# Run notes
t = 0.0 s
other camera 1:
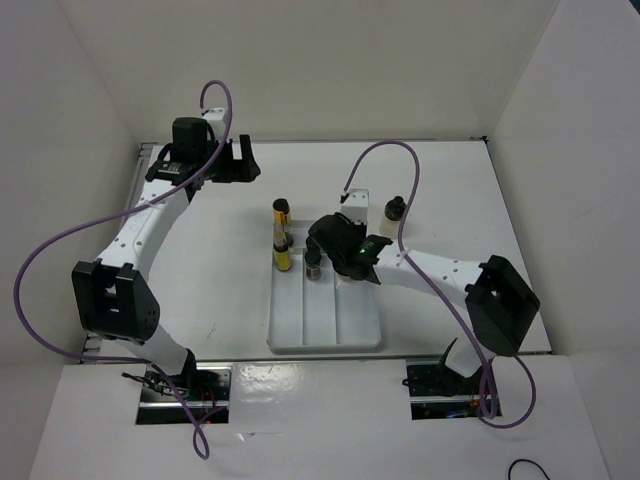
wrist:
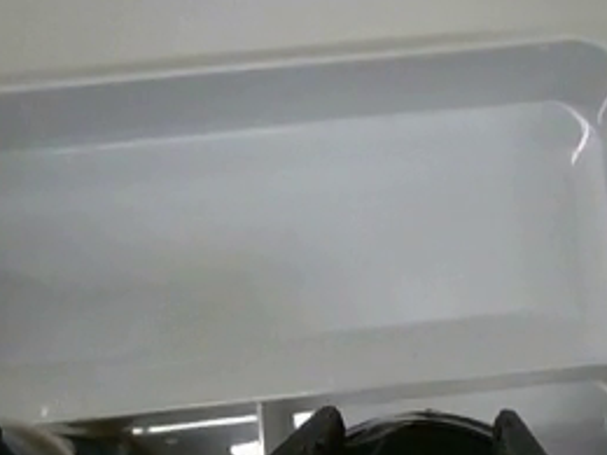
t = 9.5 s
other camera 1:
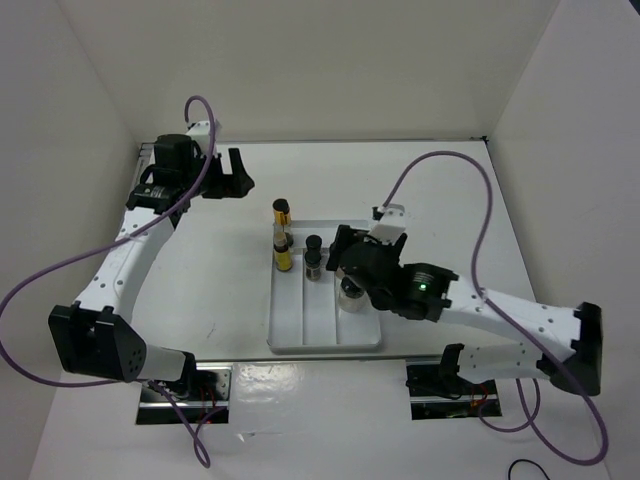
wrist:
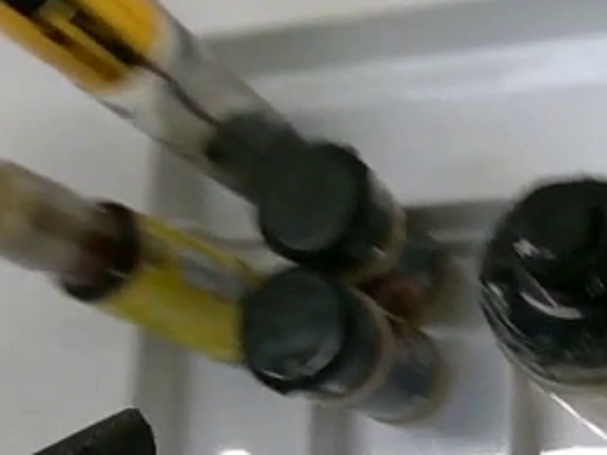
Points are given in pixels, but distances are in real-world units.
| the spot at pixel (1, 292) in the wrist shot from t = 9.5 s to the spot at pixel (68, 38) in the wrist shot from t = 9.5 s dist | 8.4 inches |
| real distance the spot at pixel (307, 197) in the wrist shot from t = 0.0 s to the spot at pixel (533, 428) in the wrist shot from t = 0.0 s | 3.8 inches |
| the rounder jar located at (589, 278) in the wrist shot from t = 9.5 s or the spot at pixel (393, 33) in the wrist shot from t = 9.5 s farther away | The spot at pixel (393, 33) in the wrist shot from t = 9.5 s |
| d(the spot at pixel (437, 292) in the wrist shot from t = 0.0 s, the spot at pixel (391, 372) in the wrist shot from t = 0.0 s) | 1.1 inches |
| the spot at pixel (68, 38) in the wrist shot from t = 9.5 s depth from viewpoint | 12.3 inches |
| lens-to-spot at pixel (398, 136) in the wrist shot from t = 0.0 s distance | 11.1 inches |
